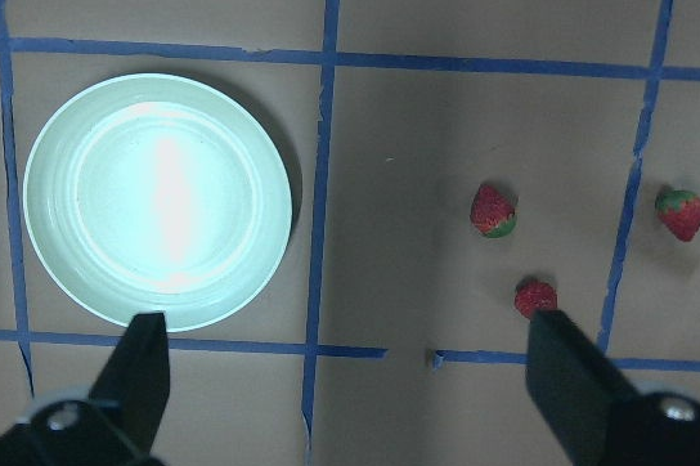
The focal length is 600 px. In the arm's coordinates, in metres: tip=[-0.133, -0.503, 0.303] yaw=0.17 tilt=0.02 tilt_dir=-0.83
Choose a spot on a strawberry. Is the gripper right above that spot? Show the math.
Strawberry: at (492, 210)
Spot straight below the gripper: (324, 145)
Offset right in the picture ≈ 0.122 m
Offset up in the picture ≈ -0.046 m
Picture right, in the arm's axes = (cos(yaw), sin(yaw)) = (cos(0.17), sin(0.17)) = (0.986, 0.169)
Picture up, in the arm's axes = (-sin(yaw), cos(yaw)) = (-0.169, 0.986)
Move = offset right × picture right + offset up × picture up = 0.122 × (0.986, 0.169) + (-0.046) × (-0.169, 0.986) = (0.128, -0.025) m
Goal = tip + move = (-0.133, -0.503) + (0.128, -0.025) = (-0.005, -0.528) m
Length of the move = √(0.128² + (-0.025)²) = 0.130 m
Lined up (within 0.02 m)? 0.130 ≥ 0.02, so no
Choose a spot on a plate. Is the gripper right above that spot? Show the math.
Plate: at (157, 187)
Spot straight below the gripper: (324, 145)
Offset right in the picture ≈ -0.128 m
Offset up in the picture ≈ -0.029 m
Picture right, in the arm's axes = (cos(yaw), sin(yaw)) = (cos(0.17), sin(0.17)) = (0.986, 0.169)
Picture up, in the arm's axes = (-sin(yaw), cos(yaw)) = (-0.169, 0.986)
Move = offset right × picture right + offset up × picture up = -0.128 × (0.986, 0.169) + (-0.029) × (-0.169, 0.986) = (-0.121, -0.050) m
Goal = tip + move = (-0.133, -0.503) + (-0.121, -0.050) = (-0.254, -0.553) m
Length of the move = √((-0.121)² + (-0.050)²) = 0.131 m
Lined up (within 0.02 m)? 0.131 ≥ 0.02, so no
